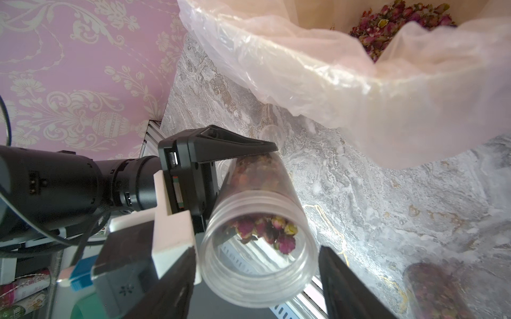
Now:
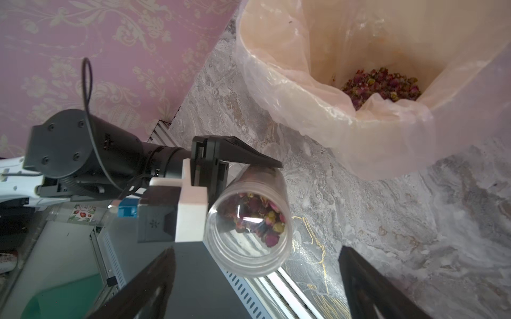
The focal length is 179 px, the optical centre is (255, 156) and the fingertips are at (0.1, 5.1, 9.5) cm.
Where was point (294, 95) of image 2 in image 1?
[266, 59]
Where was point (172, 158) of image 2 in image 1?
[142, 173]
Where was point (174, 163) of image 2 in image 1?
[146, 179]
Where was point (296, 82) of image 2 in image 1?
[263, 35]
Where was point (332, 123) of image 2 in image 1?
[333, 95]
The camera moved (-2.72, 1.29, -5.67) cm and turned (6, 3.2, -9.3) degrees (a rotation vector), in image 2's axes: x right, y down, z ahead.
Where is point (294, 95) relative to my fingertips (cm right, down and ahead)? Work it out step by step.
Match in image 1: (266, 59)
Lens distortion: small
Without the rotation = (266, 59) rotated by (-6, -3.2, 9.3) degrees = (269, 84)
Disparity in x = 269 - 294 = -25 px
Pixels from centre = 269 - 255 = 14 px
Depth = (focal length · move right - pixels from centre · move ahead) / disparity = (179 · (-2.72) - 14 · (-5.67)) / (-25) = (-486.88 - (-79.38)) / (-25) = -407.5 / (-25) = 16.3 cm
Right of the camera ≈ 3.5 cm
Down from the camera ≈ -5.2 cm
Offset = (right, down, depth) - fingertips = (3.5, -5.2, 16.3) - (0.1, 5.1, 9.5) = (3.4, -10.3, 6.8) cm
Is that point where the fingertips would close? no
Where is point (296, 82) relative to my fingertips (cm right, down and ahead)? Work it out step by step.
Match in image 1: (263, 35)
Lens distortion: small
Without the rotation = (263, 35) rotated by (-6, -3.2, 9.3) degrees = (270, 63)
Disparity in x = 270 - 296 = -26 px
Pixels from centre = 270 - 255 = 15 px
Depth = (focal length · move right - pixels from centre · move ahead) / disparity = (179 · (-2.72) - 15 · (-5.67)) / (-26) = (-486.88 - (-85.05)) / (-26) = -401.83 / (-26) = 15.5 cm
Right of the camera ≈ 3.5 cm
Down from the camera ≈ -6.0 cm
Offset = (right, down, depth) - fingertips = (3.5, -6.0, 15.5) - (0.1, 5.1, 9.5) = (3.4, -11.1, 6.0) cm
Is that point where the fingertips would close? no
